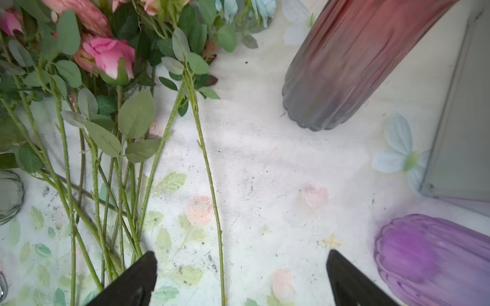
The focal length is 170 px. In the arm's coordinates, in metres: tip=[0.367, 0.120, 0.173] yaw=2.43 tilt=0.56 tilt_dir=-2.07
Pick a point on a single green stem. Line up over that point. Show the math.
Single green stem: at (212, 186)
Spot straight below the gripper: (255, 204)
Offset right in the image ≈ -0.064 m
Offset up in the image ≈ 0.027 m
Image right, in the arm's axes = (cos(yaw), sin(yaw)) = (cos(2.43), sin(2.43)) = (-0.757, 0.653)
Image up, in the arm's axes = (-sin(yaw), cos(yaw)) = (-0.653, -0.757)
Move = offset right × image right + offset up × image up = -0.064 × (-0.757, 0.653) + 0.027 × (-0.653, -0.757) = (0.031, -0.062) m
Target = tip + move = (0.367, 0.120) + (0.031, -0.062) = (0.398, 0.058) m
Length of the move = √(0.031² + (-0.062)²) = 0.069 m
Lined up already (within 0.02 m)? 0.069 ≥ 0.02, so no
